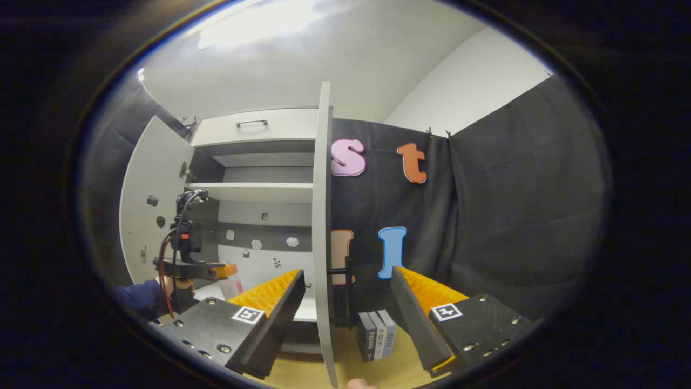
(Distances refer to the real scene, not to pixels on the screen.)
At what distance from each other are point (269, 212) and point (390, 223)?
558mm

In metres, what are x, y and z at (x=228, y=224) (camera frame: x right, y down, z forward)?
(-0.532, 0.132, 0.639)

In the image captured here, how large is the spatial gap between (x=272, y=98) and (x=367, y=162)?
1586mm

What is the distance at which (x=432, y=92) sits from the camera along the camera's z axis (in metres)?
1.226

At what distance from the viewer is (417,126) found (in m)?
1.435

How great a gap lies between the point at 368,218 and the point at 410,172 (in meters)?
0.359

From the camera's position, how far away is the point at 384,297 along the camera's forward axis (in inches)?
28.35

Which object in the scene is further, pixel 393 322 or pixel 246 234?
pixel 246 234

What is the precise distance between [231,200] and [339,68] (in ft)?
5.446

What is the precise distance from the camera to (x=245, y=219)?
0.667 metres

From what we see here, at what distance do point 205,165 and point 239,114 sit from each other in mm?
258

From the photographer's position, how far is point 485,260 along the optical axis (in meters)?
0.569

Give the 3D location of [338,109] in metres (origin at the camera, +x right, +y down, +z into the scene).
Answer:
(-0.110, -1.286, 1.943)

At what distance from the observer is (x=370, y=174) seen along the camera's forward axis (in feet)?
2.760

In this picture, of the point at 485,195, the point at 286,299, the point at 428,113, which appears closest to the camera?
the point at 286,299

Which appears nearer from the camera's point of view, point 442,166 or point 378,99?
point 442,166

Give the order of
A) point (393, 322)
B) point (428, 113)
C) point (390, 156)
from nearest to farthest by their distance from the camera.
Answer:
point (393, 322) < point (390, 156) < point (428, 113)

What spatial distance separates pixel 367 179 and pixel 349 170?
0.344ft

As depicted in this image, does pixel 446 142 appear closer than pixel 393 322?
No

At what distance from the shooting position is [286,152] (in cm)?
55.2

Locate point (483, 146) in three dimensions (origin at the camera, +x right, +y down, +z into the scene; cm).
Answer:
(72.3, -31.4, 67.1)

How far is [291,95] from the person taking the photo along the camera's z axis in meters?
1.549

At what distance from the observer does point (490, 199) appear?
2.018ft
